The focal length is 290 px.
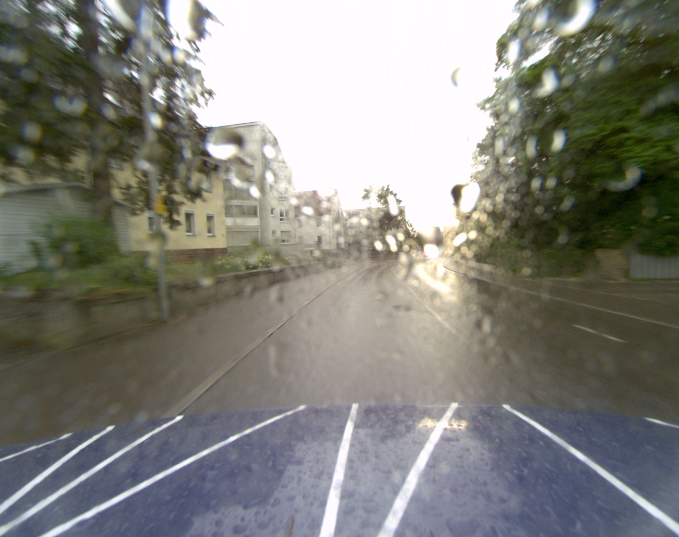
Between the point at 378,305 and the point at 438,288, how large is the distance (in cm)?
482

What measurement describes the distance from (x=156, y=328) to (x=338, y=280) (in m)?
11.7

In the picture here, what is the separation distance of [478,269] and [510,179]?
25.2 feet

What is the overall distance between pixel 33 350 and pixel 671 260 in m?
18.1

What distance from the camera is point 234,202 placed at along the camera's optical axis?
31.0m

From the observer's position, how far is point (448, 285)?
13.6 m

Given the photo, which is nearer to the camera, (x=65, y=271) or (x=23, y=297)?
(x=23, y=297)

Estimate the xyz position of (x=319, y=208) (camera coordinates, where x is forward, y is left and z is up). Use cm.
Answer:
(5380, 349, 1101)

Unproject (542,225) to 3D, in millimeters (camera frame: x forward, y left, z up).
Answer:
(14469, -10540, 2227)

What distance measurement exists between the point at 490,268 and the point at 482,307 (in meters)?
11.7

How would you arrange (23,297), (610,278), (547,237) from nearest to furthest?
(23,297) → (610,278) → (547,237)

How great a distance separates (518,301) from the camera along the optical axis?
1389 cm

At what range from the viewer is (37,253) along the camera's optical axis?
23.3 ft

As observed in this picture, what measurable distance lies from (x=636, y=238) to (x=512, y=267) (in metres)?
4.81

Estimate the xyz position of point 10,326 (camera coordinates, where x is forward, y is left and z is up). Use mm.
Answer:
(4957, 5122, -884)

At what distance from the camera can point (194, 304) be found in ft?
26.4

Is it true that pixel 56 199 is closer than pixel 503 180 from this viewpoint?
Yes

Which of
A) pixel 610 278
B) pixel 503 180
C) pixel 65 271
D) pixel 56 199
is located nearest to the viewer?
pixel 65 271

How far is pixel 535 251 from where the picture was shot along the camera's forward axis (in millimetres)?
14584

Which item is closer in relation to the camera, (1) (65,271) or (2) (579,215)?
(1) (65,271)

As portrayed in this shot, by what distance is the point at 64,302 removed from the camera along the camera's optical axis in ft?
16.3

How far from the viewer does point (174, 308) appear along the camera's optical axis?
23.7 feet

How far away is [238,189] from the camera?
3100 centimetres
